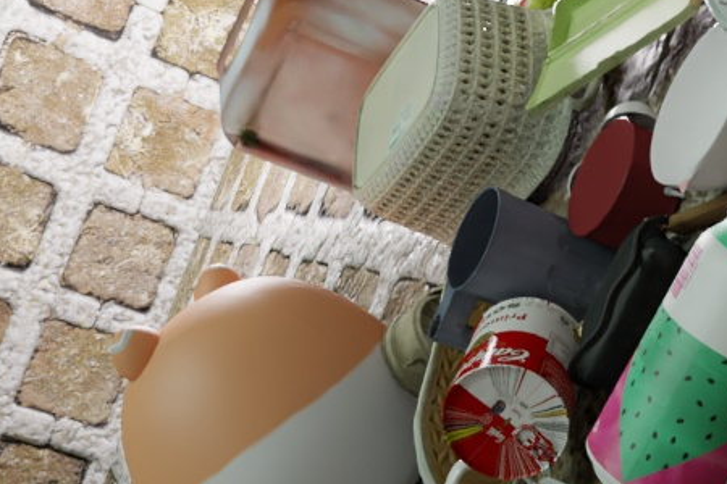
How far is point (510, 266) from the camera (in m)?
1.067
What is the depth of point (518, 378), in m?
0.986
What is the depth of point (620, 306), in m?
0.974
